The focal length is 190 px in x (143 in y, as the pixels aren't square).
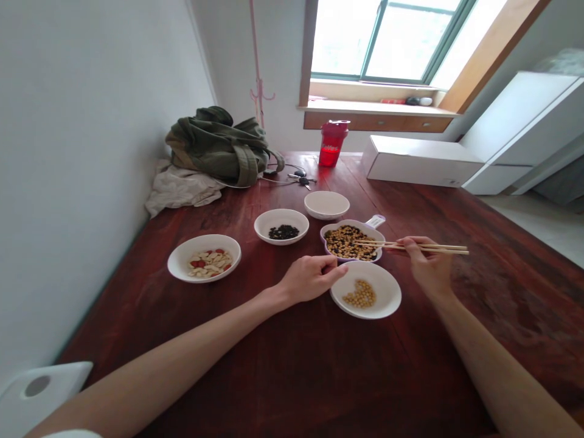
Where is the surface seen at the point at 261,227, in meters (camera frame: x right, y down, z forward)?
(-0.068, 0.024, 0.442)

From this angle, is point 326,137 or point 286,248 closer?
point 286,248

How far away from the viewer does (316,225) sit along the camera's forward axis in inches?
19.92

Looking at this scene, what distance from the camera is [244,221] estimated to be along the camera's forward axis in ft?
1.642

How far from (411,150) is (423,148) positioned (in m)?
0.082

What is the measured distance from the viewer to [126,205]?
462 millimetres

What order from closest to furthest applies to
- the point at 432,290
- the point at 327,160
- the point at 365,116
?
the point at 432,290
the point at 327,160
the point at 365,116

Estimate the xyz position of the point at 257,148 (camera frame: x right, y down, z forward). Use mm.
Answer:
(-114, -311, 639)

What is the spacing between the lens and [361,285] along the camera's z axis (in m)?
0.365

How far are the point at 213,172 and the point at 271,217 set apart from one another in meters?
0.270

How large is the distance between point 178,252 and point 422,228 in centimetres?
57.7

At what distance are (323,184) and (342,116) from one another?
1441 mm

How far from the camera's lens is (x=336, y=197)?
503mm

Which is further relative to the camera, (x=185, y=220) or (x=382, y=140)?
(x=382, y=140)

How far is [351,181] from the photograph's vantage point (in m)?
0.671

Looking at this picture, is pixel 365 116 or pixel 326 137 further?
pixel 365 116

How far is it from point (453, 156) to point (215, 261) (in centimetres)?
83.5

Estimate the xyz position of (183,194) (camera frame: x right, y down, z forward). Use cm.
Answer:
(-28.0, -8.4, 52.0)

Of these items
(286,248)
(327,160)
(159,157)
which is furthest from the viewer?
(327,160)

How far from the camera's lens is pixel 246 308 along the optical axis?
28.8 cm

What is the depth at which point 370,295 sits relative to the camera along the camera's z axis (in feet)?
1.146

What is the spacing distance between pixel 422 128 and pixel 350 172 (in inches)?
79.57

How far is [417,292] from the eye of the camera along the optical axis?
1.187 feet
